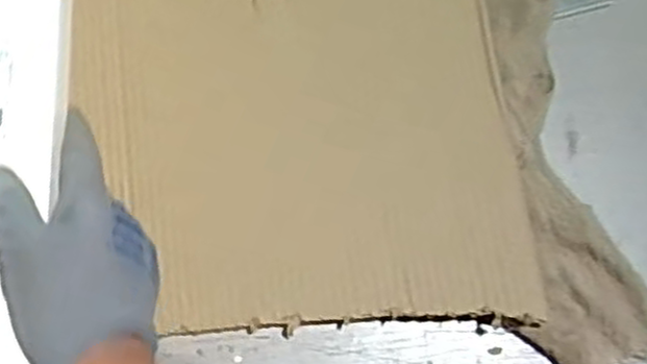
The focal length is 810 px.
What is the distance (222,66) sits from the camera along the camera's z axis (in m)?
0.549

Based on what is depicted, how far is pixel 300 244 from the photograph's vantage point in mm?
517

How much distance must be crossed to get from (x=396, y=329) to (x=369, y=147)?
0.119 metres

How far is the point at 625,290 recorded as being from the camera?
518 mm

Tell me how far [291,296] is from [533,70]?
0.222 metres

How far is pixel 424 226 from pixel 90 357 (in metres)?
0.228

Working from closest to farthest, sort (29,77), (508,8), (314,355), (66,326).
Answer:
1. (66,326)
2. (29,77)
3. (314,355)
4. (508,8)

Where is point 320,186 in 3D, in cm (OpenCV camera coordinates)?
(-0.2, 0.3, 53.2)

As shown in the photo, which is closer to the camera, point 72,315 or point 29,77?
point 72,315

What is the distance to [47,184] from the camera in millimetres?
424

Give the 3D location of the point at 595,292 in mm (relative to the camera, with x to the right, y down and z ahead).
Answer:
(170, 70, 518)

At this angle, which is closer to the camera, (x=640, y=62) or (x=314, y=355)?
(x=314, y=355)

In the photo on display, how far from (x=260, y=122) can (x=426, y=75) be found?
0.376ft

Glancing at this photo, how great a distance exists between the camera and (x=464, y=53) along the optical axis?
1.791 feet

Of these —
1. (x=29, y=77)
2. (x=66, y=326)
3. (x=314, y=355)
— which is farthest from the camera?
(x=314, y=355)

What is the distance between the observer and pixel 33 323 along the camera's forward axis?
0.380 meters

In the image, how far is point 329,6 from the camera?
56.4 centimetres

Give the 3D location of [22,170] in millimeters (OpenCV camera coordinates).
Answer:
(-162, -6, 428)

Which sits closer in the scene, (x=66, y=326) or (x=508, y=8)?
(x=66, y=326)

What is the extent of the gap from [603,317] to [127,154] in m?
0.319

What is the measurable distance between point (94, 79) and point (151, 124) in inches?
1.94

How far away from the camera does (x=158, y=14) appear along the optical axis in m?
0.547

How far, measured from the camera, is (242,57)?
0.552m
